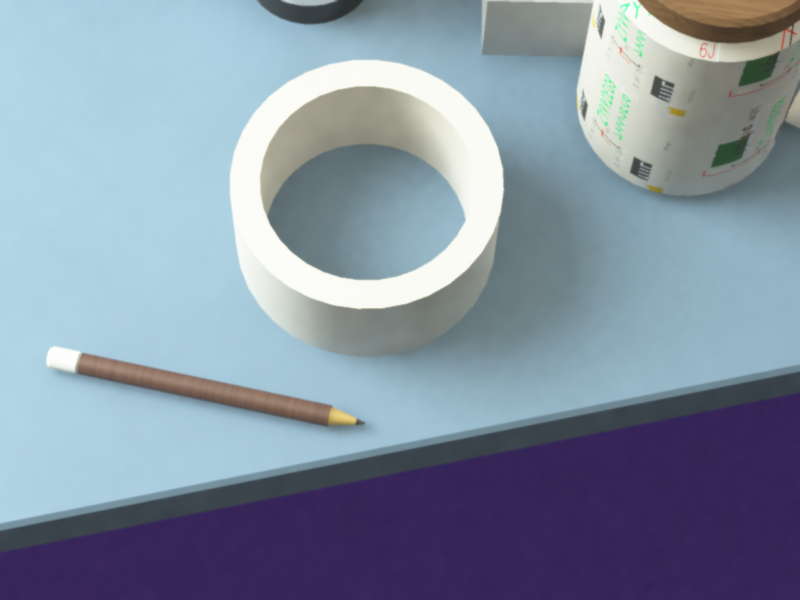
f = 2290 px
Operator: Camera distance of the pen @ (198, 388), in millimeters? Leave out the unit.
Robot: 822
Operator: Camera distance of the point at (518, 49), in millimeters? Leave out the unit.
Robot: 879
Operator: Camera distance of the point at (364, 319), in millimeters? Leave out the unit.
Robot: 802
